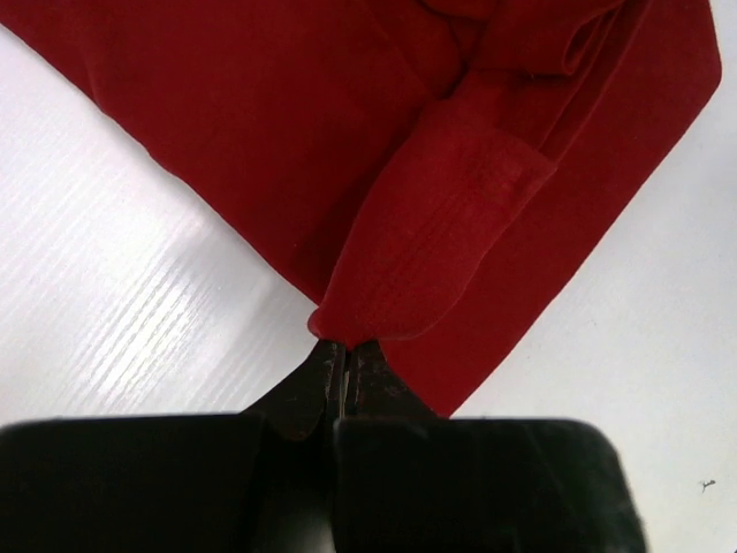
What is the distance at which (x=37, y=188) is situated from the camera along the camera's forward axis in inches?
7.51

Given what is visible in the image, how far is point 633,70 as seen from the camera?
0.24 meters

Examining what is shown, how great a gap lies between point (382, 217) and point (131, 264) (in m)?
0.12

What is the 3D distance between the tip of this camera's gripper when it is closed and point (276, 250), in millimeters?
82

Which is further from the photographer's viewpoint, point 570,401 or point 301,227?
point 570,401

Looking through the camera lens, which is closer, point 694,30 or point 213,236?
point 213,236

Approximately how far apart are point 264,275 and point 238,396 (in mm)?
64

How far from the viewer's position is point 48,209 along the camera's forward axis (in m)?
0.19

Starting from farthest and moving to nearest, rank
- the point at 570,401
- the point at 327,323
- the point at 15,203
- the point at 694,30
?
the point at 570,401 > the point at 694,30 > the point at 15,203 > the point at 327,323

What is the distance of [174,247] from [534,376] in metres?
0.22

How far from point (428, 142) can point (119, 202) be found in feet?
0.46

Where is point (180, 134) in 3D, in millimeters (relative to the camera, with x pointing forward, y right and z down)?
(194, -83, -65)

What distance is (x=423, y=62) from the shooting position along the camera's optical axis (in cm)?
21.8

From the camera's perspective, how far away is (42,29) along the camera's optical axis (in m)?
0.18

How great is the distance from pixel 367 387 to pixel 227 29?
0.573 ft

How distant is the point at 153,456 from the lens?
0.03 m

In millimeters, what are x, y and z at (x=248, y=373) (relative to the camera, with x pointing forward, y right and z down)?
(230, -63, 46)

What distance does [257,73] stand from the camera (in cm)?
19.8

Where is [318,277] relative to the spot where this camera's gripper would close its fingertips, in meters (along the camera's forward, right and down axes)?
(0.070, -0.020, -0.019)

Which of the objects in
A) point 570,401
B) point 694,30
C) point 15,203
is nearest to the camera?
point 15,203

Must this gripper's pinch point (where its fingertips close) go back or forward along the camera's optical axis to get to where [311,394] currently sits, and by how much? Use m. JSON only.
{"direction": "back", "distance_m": 0.063}

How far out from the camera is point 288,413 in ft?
0.25

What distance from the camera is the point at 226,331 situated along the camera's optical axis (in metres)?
0.22

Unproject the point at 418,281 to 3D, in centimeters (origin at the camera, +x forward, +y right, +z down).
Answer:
(15.7, 1.6, 0.0)

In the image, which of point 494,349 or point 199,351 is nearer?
point 199,351

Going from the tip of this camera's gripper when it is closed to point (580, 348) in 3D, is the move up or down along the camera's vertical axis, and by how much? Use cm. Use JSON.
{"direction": "down", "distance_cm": 2.5}

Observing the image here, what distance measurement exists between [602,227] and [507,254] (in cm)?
6.9
